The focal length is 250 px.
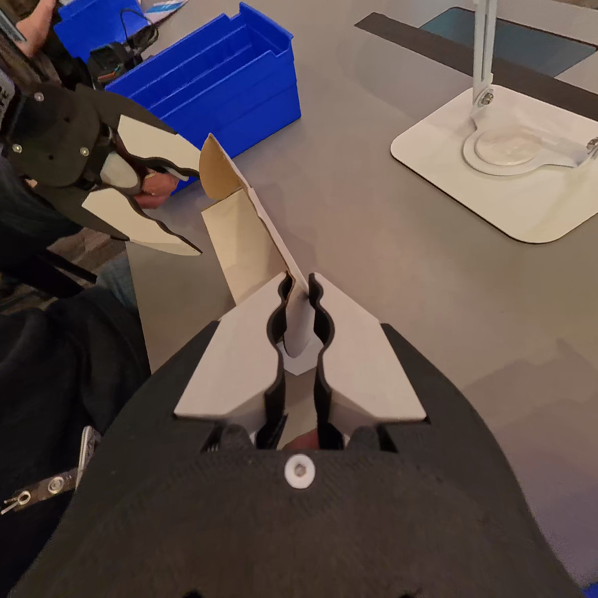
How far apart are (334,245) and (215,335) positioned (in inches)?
9.58

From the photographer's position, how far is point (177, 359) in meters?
0.079

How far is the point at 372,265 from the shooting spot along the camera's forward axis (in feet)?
0.929

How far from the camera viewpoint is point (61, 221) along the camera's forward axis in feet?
0.985

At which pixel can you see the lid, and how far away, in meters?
(258, 210), 0.178 meters

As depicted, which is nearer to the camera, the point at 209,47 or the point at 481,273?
the point at 481,273

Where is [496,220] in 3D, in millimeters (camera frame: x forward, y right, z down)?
(262, 206, -81)

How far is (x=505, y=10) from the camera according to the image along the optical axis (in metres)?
0.397

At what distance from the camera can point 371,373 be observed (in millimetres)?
75

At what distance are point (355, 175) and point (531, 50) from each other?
30.3 centimetres

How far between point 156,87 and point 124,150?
0.369 meters

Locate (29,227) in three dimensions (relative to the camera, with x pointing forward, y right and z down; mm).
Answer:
(294, -316, -83)

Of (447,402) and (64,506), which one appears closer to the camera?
(447,402)

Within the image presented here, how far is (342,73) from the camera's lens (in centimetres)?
44.8

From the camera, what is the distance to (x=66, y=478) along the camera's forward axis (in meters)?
0.187

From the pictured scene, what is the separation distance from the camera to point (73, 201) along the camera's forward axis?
19.8cm

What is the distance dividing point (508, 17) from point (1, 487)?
0.826 meters

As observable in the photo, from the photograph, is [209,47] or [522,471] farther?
[209,47]
